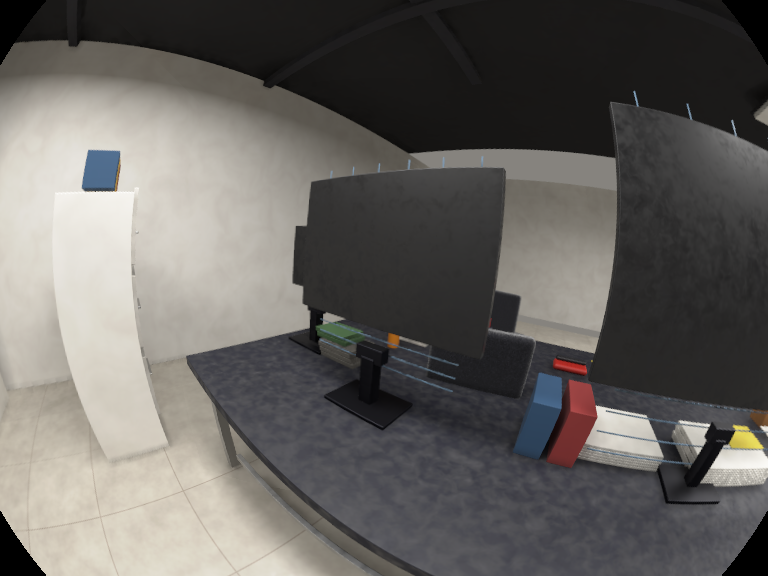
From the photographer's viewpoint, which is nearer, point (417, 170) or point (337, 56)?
point (417, 170)

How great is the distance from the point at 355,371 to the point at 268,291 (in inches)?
94.86

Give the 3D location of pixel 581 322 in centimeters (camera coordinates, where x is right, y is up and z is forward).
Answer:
(474.0, -82.8, 516.8)

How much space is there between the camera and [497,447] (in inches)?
29.82

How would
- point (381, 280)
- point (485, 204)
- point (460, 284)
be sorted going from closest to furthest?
point (485, 204) < point (460, 284) < point (381, 280)

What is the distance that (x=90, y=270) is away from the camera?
0.761 metres

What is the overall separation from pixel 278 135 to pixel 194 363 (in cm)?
295.9

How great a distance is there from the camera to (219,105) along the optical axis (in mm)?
2105

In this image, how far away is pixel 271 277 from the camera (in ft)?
10.655

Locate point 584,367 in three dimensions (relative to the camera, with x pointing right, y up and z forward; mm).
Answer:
(1253, -497, 1293)

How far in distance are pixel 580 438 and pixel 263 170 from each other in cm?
361.1

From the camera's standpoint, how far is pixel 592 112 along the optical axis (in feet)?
6.996

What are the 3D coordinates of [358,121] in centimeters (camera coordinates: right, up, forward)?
(-43.1, 281.4, 390.6)

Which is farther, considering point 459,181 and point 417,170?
point 417,170

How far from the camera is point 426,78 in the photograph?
246.5cm

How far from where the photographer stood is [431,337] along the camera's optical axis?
808 mm

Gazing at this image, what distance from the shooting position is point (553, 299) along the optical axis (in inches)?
219.31

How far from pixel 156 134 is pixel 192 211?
3.148 ft

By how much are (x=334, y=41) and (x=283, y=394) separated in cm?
285.2

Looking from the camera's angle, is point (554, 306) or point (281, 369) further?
point (554, 306)

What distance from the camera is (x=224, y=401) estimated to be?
0.854m

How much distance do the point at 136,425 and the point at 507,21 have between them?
4019 millimetres

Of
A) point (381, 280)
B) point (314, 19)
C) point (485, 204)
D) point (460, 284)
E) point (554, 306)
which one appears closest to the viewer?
point (485, 204)
